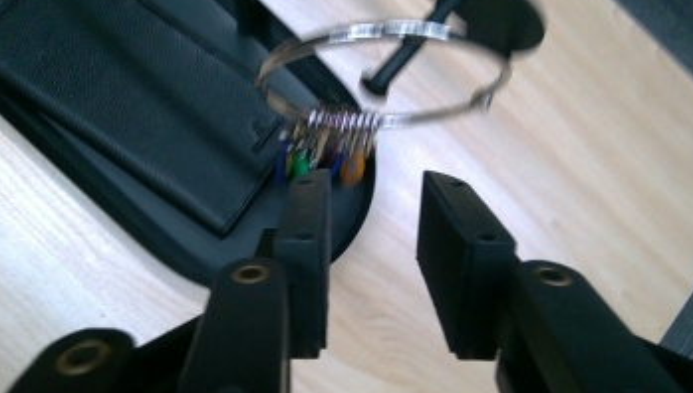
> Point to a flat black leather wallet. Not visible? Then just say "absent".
<108, 74>
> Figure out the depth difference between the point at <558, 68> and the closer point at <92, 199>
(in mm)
63mm
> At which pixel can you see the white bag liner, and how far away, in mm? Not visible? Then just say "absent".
absent
